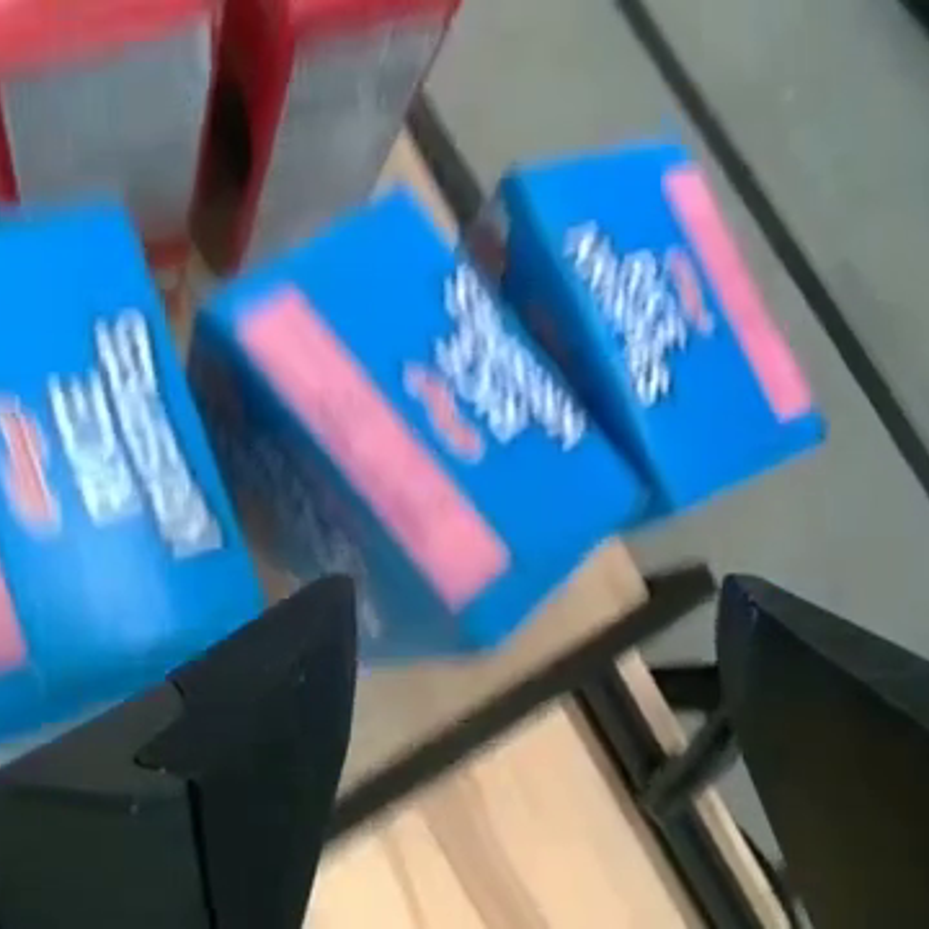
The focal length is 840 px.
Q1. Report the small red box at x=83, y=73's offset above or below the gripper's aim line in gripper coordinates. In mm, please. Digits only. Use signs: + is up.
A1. 69

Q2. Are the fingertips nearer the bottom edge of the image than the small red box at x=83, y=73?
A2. yes

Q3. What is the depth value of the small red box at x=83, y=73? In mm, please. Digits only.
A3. 131

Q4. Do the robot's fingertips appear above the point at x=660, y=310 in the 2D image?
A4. no

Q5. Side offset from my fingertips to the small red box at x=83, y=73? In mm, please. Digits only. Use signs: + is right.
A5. -72

